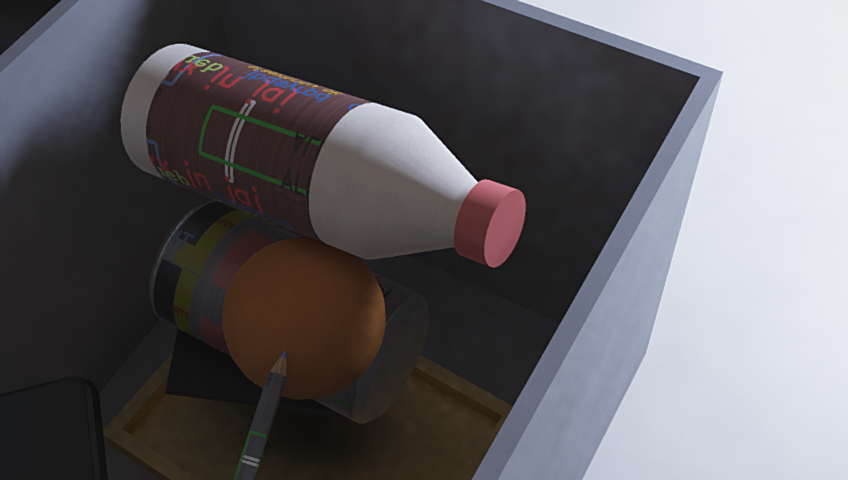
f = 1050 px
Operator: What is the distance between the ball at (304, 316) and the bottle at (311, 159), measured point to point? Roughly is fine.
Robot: 6 centimetres
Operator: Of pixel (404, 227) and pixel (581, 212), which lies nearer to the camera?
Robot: pixel (404, 227)
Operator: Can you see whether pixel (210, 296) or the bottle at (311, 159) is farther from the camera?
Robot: pixel (210, 296)
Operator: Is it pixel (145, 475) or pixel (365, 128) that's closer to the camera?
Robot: pixel (365, 128)
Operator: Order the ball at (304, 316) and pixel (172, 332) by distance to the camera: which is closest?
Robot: the ball at (304, 316)
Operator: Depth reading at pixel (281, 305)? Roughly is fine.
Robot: 40 centimetres
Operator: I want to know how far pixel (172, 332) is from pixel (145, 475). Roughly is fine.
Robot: 9 centimetres
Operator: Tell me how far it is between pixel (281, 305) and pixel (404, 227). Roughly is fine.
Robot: 6 centimetres
